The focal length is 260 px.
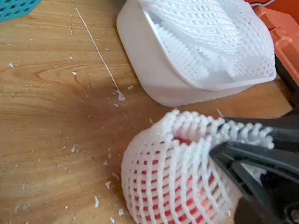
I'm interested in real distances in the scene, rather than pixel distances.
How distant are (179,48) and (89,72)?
10.3 centimetres

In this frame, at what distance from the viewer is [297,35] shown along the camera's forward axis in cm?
63.2

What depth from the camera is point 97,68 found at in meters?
0.288

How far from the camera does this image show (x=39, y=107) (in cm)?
22.4

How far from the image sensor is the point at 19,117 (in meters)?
0.210

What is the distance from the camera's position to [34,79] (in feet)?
0.761

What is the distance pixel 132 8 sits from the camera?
0.963ft

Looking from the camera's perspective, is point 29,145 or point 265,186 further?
point 29,145

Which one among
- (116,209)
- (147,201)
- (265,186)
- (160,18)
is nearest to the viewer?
(265,186)

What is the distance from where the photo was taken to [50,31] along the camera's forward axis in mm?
266

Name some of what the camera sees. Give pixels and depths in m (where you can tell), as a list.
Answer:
- white foam net [170, 192]
- white tray [150, 61]: 0.289 m

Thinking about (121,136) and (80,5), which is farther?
(80,5)

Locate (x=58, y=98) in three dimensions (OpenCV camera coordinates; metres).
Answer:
(-0.087, -0.013, 0.241)

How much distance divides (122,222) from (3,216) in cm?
9.6

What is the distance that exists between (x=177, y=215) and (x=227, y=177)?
0.134 feet

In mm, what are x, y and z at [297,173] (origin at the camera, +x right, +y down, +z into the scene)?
(77, 29, 164)

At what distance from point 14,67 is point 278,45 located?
51.8 centimetres

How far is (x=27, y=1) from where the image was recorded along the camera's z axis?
21.3 centimetres
